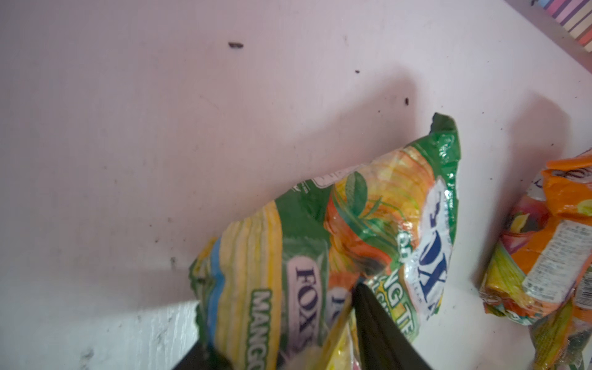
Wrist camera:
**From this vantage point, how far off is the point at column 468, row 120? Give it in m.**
0.14 meters

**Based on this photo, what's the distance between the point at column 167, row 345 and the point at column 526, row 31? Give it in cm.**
28 centimeters

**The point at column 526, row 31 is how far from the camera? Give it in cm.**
15 centimeters

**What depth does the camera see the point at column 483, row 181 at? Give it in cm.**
16 centimeters

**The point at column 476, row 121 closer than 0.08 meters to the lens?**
no

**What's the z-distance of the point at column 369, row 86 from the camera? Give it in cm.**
10 centimeters

